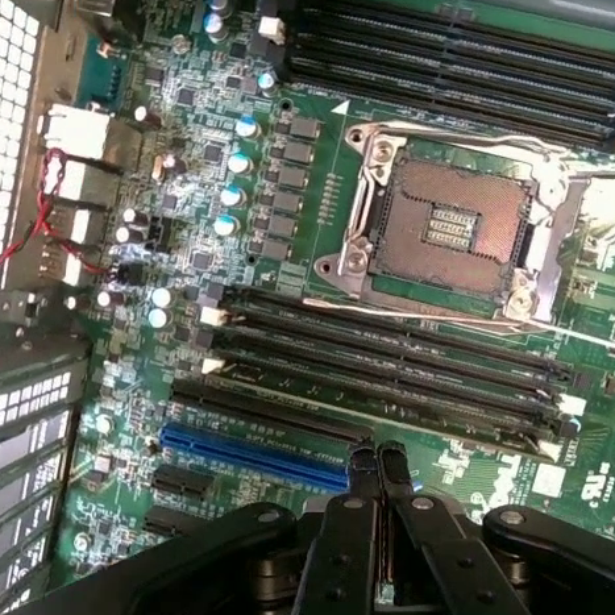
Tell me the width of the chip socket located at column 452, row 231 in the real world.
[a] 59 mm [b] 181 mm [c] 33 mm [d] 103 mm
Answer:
a
